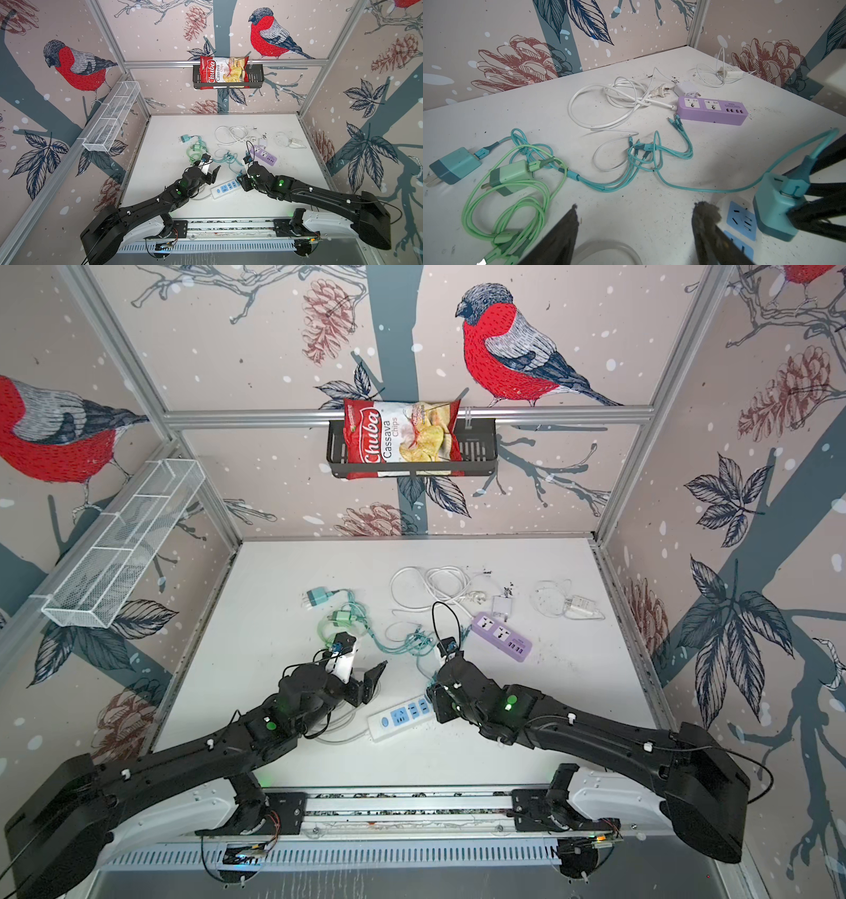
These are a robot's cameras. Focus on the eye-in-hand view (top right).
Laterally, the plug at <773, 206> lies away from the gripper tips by 12.9 cm to the right.
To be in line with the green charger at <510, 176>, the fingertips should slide 17.8 cm to the left.
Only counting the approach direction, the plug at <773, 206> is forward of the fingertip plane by 2.9 cm.
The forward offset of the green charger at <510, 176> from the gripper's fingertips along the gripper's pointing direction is 10.6 cm.
